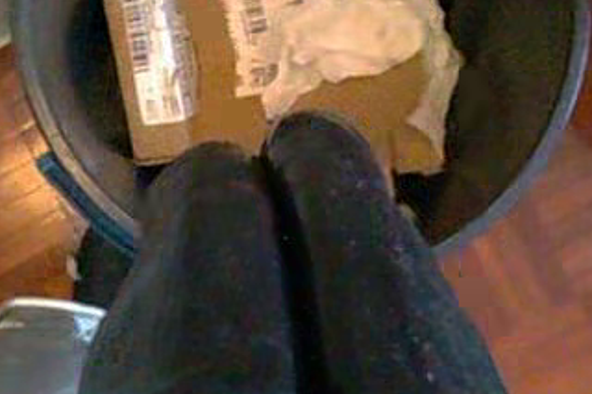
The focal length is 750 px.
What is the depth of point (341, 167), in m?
0.08
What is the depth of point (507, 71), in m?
0.42
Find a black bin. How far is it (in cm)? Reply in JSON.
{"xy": [520, 89], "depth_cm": 40.6}
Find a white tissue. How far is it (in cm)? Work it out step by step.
Location: (356, 23)
Endpoints: (286, 6), (446, 35)
Size in pixels = sqrt((446 - 286)**2 + (35 - 6)**2) = 163 px
Actual size ~ 9.9 cm
Distance = focal length * actual size / size in pixels = 750 * 9.9 / 163 = 45.6 cm
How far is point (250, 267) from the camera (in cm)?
6.2
